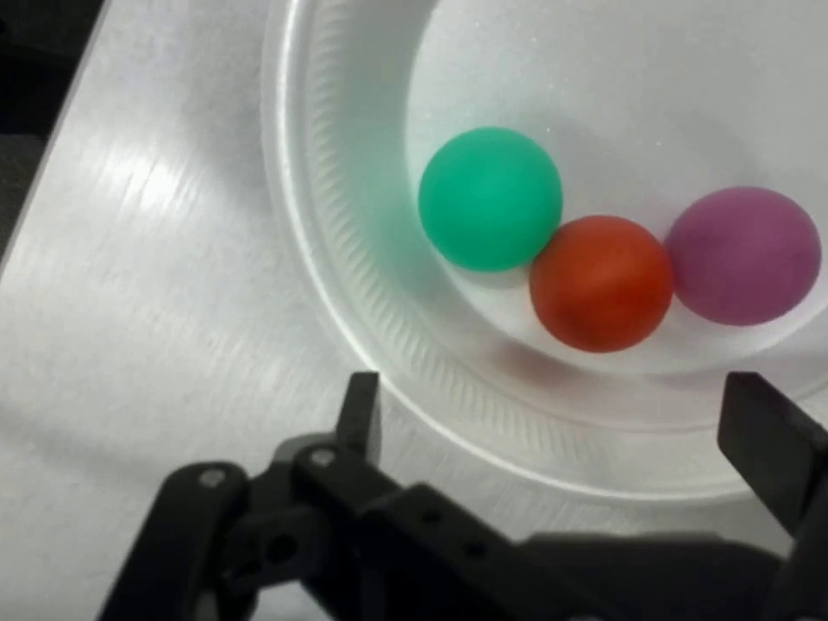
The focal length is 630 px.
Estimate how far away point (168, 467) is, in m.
0.224
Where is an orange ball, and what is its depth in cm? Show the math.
Pixel: (601, 283)
Edge pixels: (559, 340), (645, 229)
Size in the image = √((645 - 559)² + (340 - 229)²) = 140 px
Real size ≈ 3.8 cm
Depth = focal length × real size / size in the image = 630 × 3.8 / 140 = 17.1 cm
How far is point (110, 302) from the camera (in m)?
0.207
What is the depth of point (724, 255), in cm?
16.1
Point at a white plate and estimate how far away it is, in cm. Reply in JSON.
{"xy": [341, 285], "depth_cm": 18.6}
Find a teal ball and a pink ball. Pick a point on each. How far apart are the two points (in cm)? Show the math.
Teal ball: at (491, 198), depth ≈ 16.7 cm
Pink ball: at (743, 257), depth ≈ 16.1 cm
Offset across the image ≈ 6.5 cm
Depth offset = 16.7 - 16.1 = 0.6 cm
Distance = √(offset across the image² + depth offset²) = √(6.5² + 0.6²) = 6.5 cm
